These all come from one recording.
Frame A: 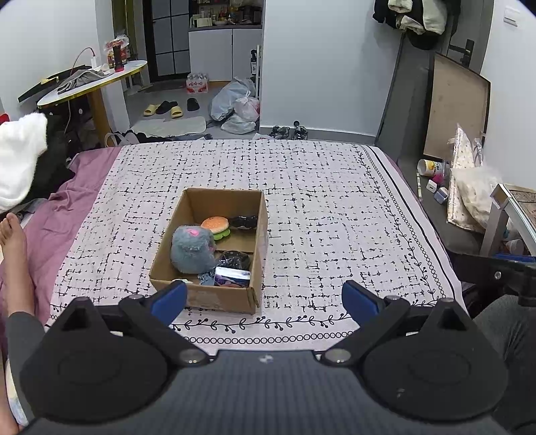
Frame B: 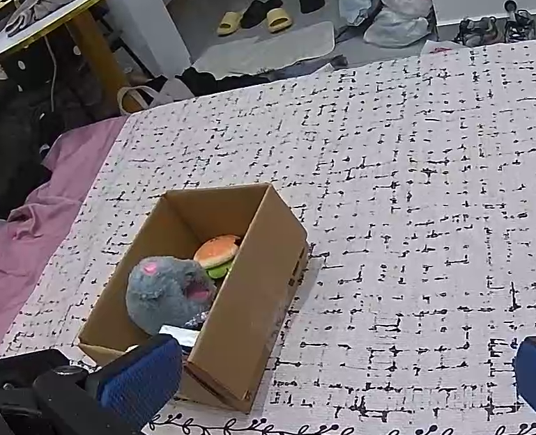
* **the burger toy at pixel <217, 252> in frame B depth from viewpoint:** 22.5 inches.
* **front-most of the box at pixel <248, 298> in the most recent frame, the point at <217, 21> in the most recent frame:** The box at pixel <248, 298> in the most recent frame.
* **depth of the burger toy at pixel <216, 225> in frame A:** 18.8 inches.
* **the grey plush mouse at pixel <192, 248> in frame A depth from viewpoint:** 15.2 inches.
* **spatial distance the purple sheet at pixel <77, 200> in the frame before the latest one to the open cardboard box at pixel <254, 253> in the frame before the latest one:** 24.1 inches.
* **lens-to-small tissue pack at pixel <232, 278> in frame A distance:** 13.7 inches.
